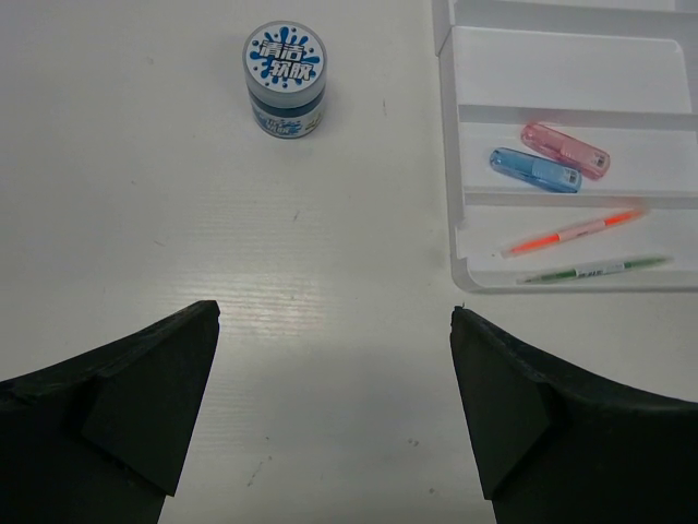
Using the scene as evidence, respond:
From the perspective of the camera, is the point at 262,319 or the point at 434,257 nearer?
the point at 262,319

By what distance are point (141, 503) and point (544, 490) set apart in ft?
0.29

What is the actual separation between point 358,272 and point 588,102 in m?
0.29

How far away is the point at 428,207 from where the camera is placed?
384 mm

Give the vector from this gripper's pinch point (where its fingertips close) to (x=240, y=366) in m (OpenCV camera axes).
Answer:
(-0.081, 0.064, 0.195)

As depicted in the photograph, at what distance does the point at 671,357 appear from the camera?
15.07 inches

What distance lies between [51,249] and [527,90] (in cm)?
44.8

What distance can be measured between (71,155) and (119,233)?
0.08 m

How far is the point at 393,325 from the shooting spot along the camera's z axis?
36.2 centimetres

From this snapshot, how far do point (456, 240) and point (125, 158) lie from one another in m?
0.29

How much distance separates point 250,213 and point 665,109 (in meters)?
0.42

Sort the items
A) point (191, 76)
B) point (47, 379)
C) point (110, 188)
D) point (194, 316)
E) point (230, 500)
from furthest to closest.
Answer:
1. point (191, 76)
2. point (110, 188)
3. point (230, 500)
4. point (194, 316)
5. point (47, 379)

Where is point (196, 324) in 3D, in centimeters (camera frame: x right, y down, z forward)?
(-4.6, 1.8, 13.0)

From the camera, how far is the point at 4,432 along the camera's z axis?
59mm

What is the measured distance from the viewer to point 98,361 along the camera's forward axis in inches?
3.58

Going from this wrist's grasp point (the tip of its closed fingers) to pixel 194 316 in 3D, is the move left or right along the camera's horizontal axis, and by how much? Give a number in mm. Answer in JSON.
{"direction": "left", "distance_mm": 41}

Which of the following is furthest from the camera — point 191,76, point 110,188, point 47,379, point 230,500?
point 191,76

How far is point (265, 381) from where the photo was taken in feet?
1.13

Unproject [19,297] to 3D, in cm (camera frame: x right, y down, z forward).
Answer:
(-26.1, 2.5, 33.5)

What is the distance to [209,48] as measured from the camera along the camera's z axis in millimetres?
388

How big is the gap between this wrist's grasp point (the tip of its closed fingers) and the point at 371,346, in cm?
21.6

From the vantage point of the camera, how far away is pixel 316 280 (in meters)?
0.36

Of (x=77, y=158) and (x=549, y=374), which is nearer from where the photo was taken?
(x=549, y=374)

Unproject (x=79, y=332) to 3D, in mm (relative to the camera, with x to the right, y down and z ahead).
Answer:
(-214, 53, 336)

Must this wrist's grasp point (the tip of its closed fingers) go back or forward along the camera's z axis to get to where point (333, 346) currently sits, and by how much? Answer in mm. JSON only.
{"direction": "forward", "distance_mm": 205}

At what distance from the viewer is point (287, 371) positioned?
1.140 feet

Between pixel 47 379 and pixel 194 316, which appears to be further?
pixel 194 316
